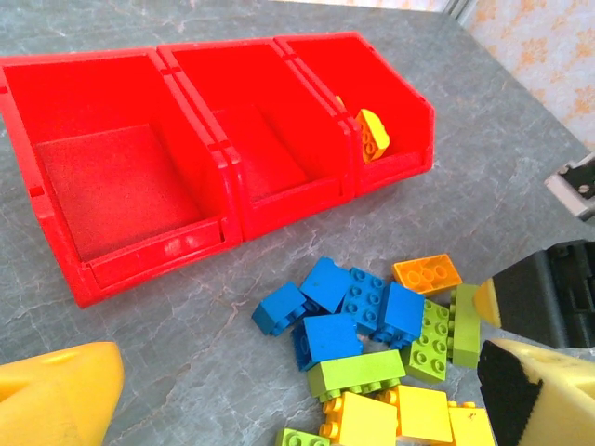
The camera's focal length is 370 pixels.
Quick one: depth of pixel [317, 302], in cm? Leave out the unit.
27.5
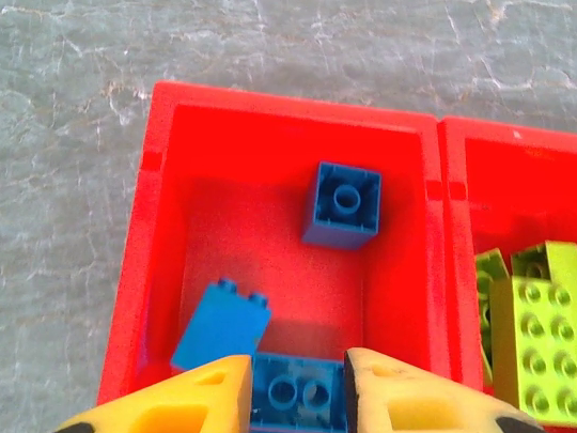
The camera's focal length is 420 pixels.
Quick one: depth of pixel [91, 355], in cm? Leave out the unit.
20.7
